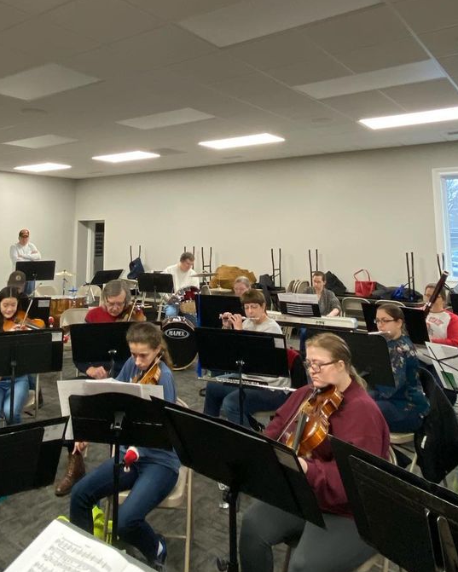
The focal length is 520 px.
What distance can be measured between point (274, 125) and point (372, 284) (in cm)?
296

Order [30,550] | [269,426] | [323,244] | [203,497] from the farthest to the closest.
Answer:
1. [323,244]
2. [203,497]
3. [269,426]
4. [30,550]

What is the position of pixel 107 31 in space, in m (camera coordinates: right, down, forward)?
(-0.84, -1.74, 3.23)

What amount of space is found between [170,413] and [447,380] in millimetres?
2295

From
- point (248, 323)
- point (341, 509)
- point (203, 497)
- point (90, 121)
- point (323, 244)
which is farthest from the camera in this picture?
point (323, 244)

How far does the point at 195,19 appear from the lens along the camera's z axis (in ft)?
10.2

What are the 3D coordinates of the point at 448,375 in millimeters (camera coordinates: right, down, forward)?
(1387, 517, 3705)

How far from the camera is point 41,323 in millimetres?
6002

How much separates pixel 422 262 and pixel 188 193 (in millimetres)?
4555

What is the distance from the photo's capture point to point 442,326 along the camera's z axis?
515 cm

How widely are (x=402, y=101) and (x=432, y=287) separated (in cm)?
202

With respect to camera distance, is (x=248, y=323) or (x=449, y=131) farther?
(x=449, y=131)

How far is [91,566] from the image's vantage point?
4.21ft

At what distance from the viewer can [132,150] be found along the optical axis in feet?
26.1

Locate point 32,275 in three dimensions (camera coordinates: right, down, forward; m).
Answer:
(-3.26, -0.21, 8.46)

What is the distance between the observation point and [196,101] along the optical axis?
513 cm

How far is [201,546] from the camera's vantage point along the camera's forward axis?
322cm

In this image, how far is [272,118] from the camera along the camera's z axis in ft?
19.6

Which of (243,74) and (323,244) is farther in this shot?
(323,244)

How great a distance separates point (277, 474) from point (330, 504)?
0.60m

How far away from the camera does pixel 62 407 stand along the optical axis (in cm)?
277

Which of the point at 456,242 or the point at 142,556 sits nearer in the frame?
the point at 142,556

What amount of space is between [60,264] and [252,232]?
4.97 metres
